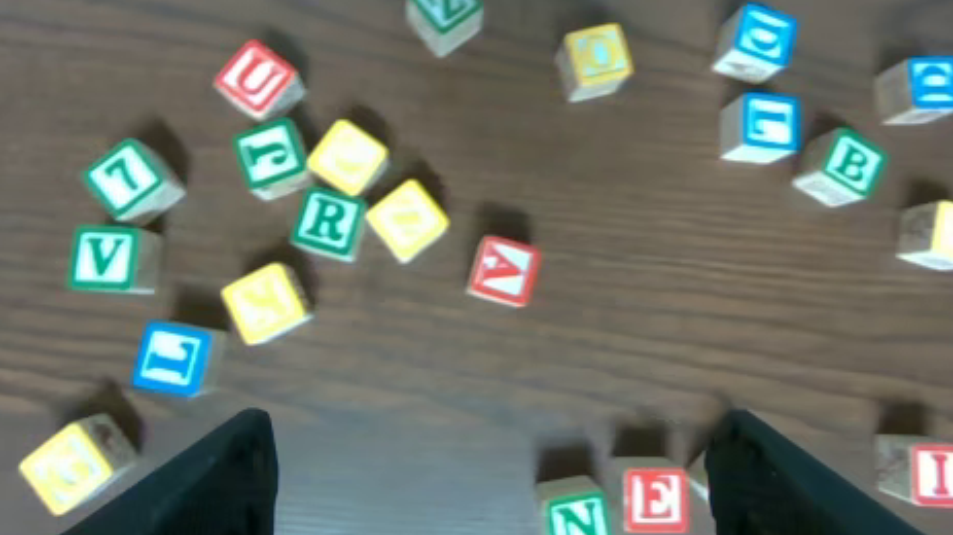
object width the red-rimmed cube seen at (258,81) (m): 0.037
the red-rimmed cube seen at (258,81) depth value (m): 0.336
